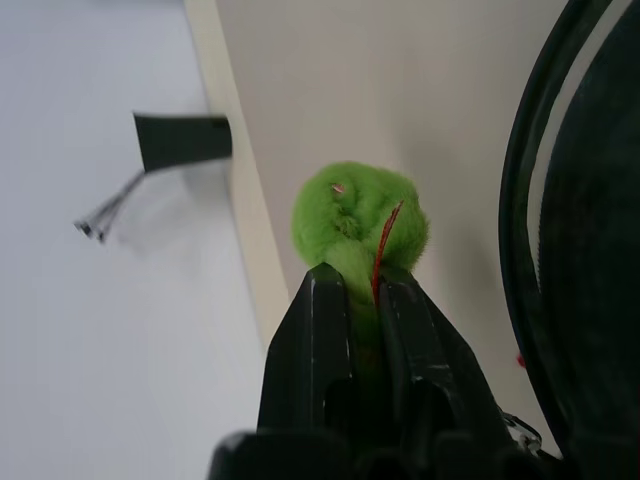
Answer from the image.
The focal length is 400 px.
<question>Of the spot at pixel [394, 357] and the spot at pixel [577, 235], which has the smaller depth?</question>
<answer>the spot at pixel [394, 357]</answer>
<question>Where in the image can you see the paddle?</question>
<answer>I can't see the paddle here.</answer>
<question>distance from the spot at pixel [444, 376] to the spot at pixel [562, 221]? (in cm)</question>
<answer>about 8.8 cm</answer>
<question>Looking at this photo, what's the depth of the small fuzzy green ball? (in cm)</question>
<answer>about 10.0 cm</answer>
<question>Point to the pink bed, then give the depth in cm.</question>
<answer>I can't find the pink bed in this picture.</answer>
